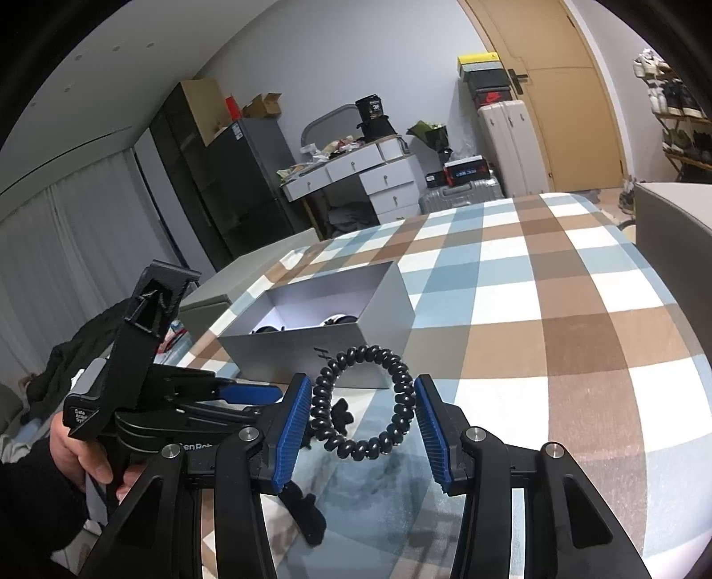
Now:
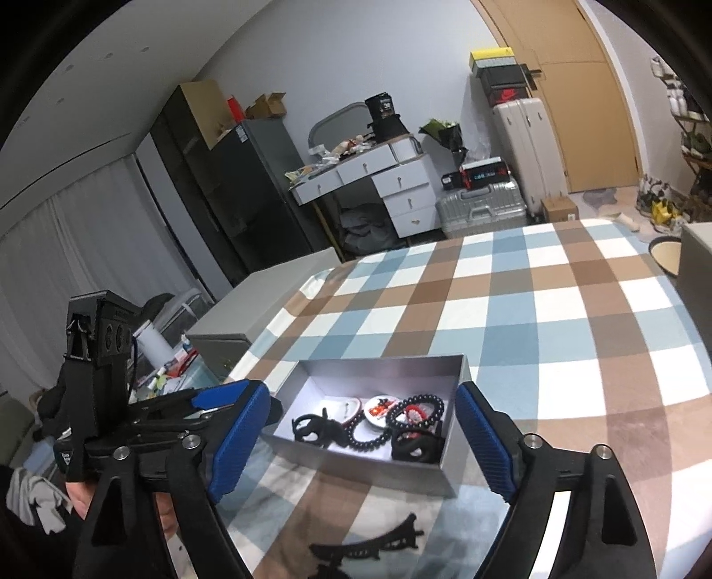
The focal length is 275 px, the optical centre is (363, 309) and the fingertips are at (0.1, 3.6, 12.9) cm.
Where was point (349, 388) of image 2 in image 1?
[307, 311]
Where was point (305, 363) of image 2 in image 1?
[272, 293]
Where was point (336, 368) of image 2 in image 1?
[298, 292]
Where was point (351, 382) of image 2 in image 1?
[310, 305]
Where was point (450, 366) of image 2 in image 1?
[384, 276]
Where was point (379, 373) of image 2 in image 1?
[330, 292]
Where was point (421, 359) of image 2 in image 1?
[360, 272]
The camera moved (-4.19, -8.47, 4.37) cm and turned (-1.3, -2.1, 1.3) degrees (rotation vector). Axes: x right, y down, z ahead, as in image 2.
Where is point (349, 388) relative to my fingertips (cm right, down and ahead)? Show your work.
Same point in image 1: (307, 311)
Lens distortion: small
Corrected for the turn = (307, 311) rotated by (1.3, 2.1, -1.3) degrees = (317, 306)
Disparity in y = 306 − 388 = -82 px
Pixels from centre = 306 − 309 = -3 px
Depth = (focal length × move down − pixels from centre × move ahead) / disparity = (275 × (-8.47) − (-3) × 4.37) / (-82) = (-2329.25 − (-13.11)) / (-82) = -2316.14 / (-82) = 28.2 cm
Right of the camera ≈ -1.6 cm
Down from the camera ≈ 8.3 cm
Offset = (right, down, depth) − fingertips = (-1.6, 8.3, 28.2) − (0.1, 3.6, 12.9) = (-1.7, 4.7, 15.3) cm
Between the fingers? no
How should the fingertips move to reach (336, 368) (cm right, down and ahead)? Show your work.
Same point in image 1: (298, 292)
Lens distortion: small
Corrected for the turn = (298, 292) rotated by (1.3, 2.1, -1.3) degrees = (308, 287)
Disparity in y = 287 − 368 = -81 px
Pixels from centre = 287 − 309 = -22 px
Depth = (focal length × move down − pixels from centre × move ahead) / disparity = (275 × (-8.47) − (-22) × 4.37) / (-81) = (-2329.25 − (-96.14)) / (-81) = -2233.11 / (-81) = 27.6 cm
Right of the camera = (x − centre x) × depth / focal length = (336 − 363) × 27.6 / 275 = -2.7 cm
Down from the camera = (y − centre y) × depth / focal length = (368 − 309) × 27.6 / 275 = 5.9 cm
Offset = (right, down, depth) − fingertips = (-2.7, 5.9, 27.6) − (0.1, 3.6, 12.9) = (-2.8, 2.3, 14.7) cm
Between the fingers? no
